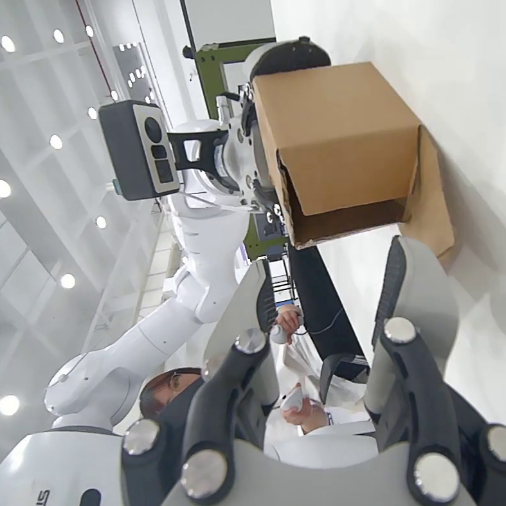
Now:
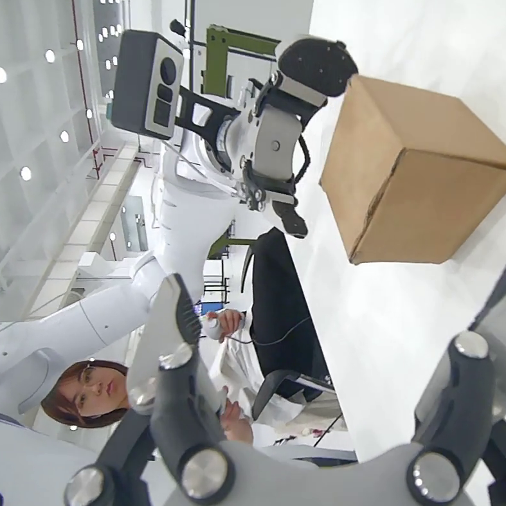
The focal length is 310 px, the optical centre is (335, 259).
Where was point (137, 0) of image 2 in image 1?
[151, 38]
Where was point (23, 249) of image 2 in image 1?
[115, 287]
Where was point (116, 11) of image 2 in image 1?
[136, 55]
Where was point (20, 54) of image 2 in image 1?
[68, 119]
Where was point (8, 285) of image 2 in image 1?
[110, 321]
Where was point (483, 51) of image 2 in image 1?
[381, 3]
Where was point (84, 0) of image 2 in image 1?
[107, 53]
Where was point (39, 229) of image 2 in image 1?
[124, 267]
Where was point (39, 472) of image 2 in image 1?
hidden
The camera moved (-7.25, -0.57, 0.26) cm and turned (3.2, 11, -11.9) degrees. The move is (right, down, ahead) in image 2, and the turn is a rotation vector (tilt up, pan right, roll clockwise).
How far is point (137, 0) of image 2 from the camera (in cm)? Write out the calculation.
Match in image 1: (151, 38)
Lens distortion: too large to triangulate
Estimated depth ≈ 498.8 cm
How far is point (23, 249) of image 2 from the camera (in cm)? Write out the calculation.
Match in image 1: (115, 287)
Lens distortion: too large to triangulate
Estimated depth ≈ 439.4 cm
